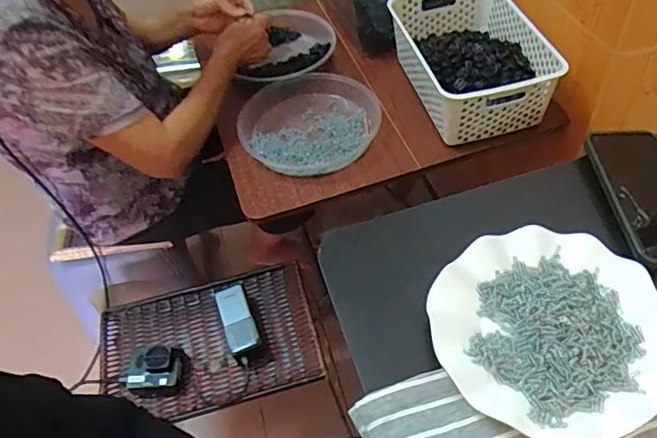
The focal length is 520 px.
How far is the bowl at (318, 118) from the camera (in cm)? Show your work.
Opposite edges: (236, 124), (381, 124)
True size: about 24.7 cm
Apparent size = 381 - 236 = 145 px
Distance = focal length * true size / apparent size = 520 * 24.7 / 145 = 88.6 cm
